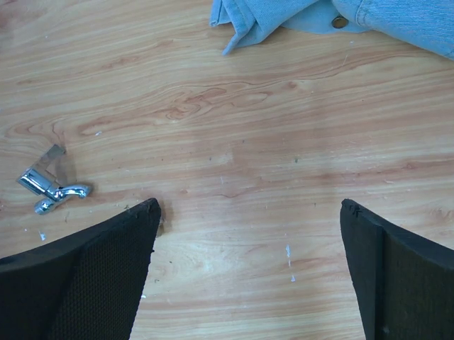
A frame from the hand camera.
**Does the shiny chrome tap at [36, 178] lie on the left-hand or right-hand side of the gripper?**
I'm going with left.

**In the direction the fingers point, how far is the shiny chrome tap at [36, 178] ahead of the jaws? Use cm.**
Looks like 14.3 centimeters.

